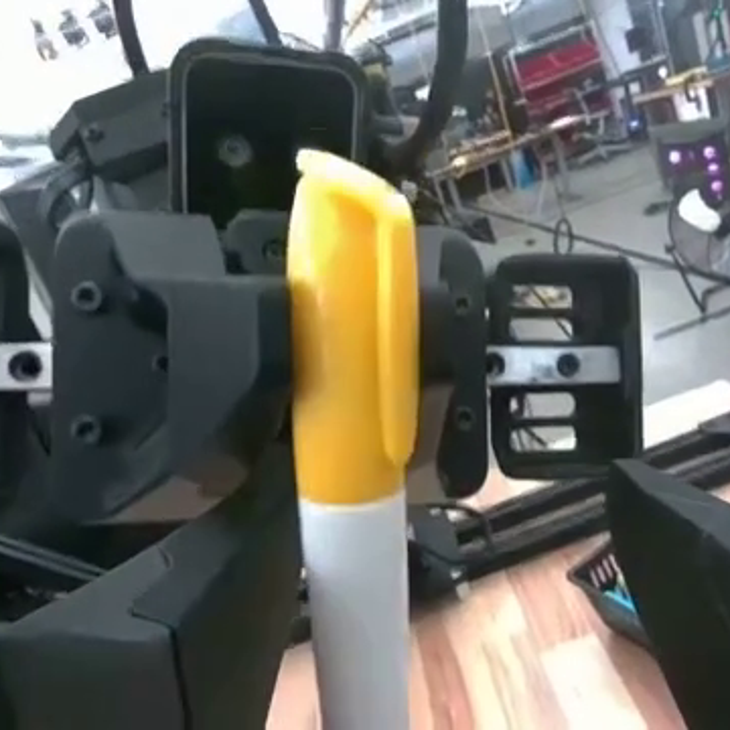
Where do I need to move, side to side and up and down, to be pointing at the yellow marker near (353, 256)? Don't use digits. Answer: One centimetre left / four centimetres up
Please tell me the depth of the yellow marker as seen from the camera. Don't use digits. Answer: Seven centimetres
